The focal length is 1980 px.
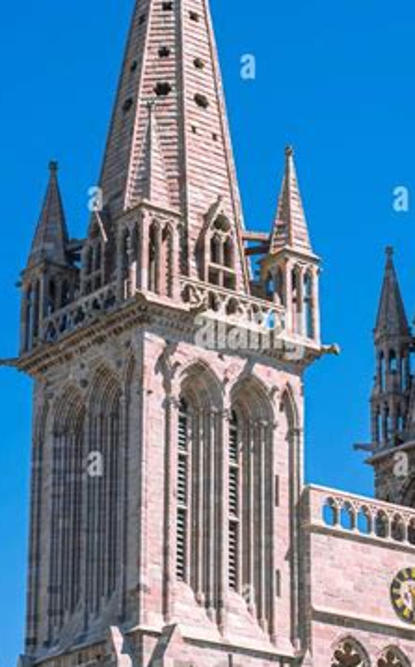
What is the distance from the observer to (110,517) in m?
53.2

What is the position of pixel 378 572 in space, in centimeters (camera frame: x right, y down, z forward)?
(493, 689, 5673)

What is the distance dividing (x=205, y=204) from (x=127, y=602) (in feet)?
40.5

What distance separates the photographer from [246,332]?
55193 millimetres

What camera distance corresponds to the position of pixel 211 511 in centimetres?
5326

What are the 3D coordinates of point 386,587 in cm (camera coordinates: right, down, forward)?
(514, 731, 5665)

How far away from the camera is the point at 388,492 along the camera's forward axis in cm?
6796

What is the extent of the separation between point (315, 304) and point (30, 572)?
37.1 feet

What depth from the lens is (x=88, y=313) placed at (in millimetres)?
55204

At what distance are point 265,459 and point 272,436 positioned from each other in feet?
2.56

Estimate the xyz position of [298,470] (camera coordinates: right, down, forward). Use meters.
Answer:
(2.58, 3.87, 55.79)

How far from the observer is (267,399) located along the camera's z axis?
55.6 m

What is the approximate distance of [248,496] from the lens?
54.5 m

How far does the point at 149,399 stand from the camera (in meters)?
52.5

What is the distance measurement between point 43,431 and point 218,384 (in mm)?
5694

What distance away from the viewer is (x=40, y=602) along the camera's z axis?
54.5 metres

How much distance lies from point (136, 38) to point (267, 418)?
12.8 m

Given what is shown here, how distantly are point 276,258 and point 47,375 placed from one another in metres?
7.47
